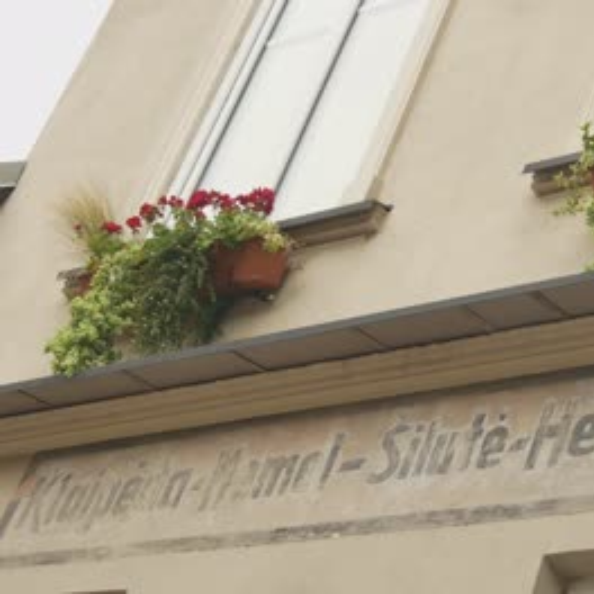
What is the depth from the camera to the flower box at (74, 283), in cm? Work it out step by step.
Opposite edges: (61, 286), (91, 275)
Physical span parallel to the image plane ≈ 19.5 cm
Span in the image = √((91 − 61)² + (286 − 275)²) = 32 px
Focal length ≈ 1930 px
Distance from the camera = focal length × physical span / span in the image = 1930 × 19.5 / 32 = 1176.1 cm
